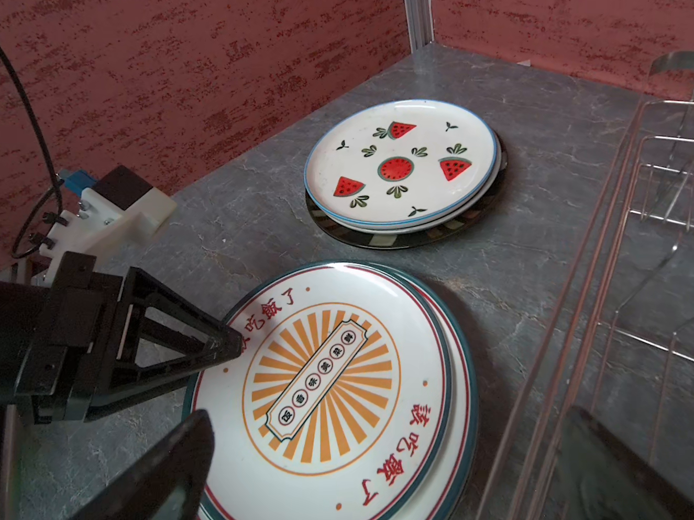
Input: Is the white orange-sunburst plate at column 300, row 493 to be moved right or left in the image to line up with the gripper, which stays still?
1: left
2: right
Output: 2
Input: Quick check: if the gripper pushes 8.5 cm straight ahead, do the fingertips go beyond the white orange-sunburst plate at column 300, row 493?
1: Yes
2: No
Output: 1
